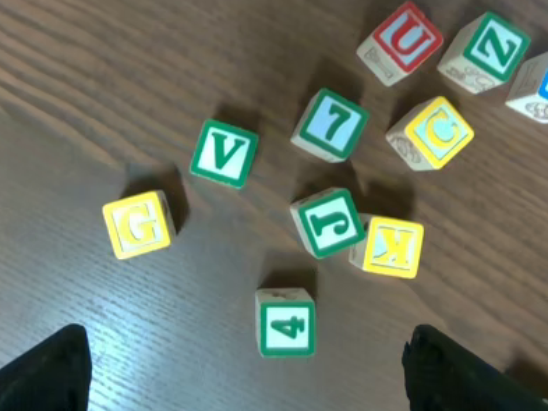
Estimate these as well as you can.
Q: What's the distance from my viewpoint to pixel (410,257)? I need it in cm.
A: 25.3
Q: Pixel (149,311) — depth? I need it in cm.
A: 26.9
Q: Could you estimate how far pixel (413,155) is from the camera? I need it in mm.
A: 264
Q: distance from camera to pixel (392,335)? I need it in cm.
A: 28.5
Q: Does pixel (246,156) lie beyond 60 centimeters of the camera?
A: No.
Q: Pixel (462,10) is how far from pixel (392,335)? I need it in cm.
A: 20.4
